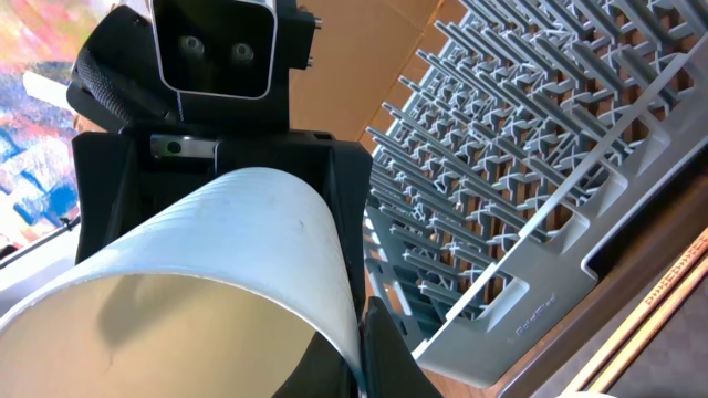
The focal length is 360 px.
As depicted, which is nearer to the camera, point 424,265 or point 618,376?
point 618,376

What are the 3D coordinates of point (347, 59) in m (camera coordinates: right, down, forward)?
(-0.006, -0.322, 0.835)

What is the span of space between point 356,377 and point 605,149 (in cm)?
26.9

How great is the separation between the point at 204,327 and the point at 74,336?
3.9 cm

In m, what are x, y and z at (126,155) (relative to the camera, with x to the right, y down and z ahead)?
(-0.093, -0.018, 0.148)

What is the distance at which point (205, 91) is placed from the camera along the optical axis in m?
0.147

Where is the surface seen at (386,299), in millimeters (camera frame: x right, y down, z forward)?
(41, 117, 413)

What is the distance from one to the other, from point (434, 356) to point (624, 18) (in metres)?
0.405

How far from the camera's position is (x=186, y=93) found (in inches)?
5.87

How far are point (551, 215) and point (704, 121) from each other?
11.7 centimetres

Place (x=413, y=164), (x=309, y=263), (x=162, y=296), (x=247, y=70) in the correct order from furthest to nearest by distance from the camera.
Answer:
(x=413, y=164), (x=247, y=70), (x=162, y=296), (x=309, y=263)

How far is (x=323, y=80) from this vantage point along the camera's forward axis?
85.3 centimetres

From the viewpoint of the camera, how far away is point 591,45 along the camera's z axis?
1.311 ft

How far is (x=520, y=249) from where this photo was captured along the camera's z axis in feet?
0.919

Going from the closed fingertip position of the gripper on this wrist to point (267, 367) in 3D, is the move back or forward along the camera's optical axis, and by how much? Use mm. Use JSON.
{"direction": "forward", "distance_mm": 29}

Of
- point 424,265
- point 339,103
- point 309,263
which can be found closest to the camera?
point 309,263

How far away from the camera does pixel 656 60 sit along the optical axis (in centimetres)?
32.7

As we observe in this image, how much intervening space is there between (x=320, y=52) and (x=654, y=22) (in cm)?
63.4

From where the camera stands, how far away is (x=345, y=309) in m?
0.083

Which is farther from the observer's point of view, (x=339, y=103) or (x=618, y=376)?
(x=339, y=103)

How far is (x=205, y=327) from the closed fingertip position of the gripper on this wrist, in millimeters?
59

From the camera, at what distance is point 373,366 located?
0.063 metres

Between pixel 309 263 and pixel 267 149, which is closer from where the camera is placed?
pixel 309 263

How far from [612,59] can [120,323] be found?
0.461 m

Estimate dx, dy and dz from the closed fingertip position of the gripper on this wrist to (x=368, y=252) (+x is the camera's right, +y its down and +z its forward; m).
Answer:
(0.025, 0.041, 0.398)

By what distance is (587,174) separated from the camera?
265 mm

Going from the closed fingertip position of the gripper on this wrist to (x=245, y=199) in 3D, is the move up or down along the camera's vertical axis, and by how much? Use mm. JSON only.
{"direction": "up", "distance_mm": 34}
